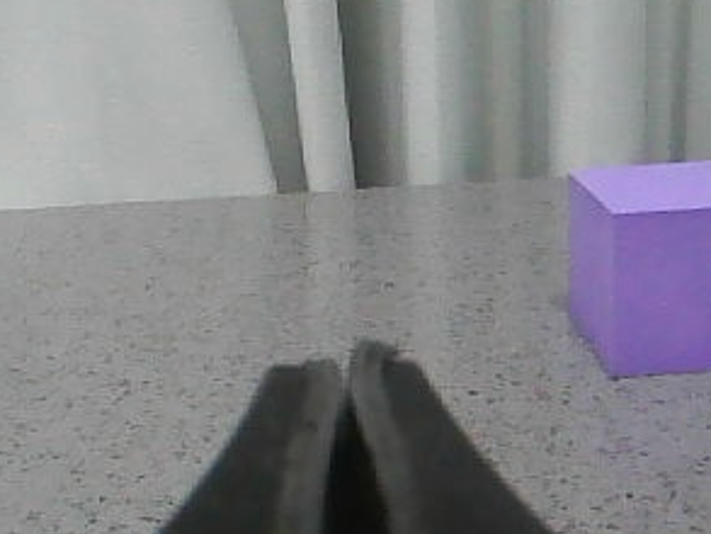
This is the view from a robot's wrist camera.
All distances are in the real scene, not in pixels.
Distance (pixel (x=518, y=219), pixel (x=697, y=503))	27.7 centimetres.
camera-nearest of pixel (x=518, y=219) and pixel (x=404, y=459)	Pixel (x=404, y=459).
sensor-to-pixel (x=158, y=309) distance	51.2 centimetres.
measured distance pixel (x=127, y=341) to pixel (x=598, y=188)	19.4 centimetres.
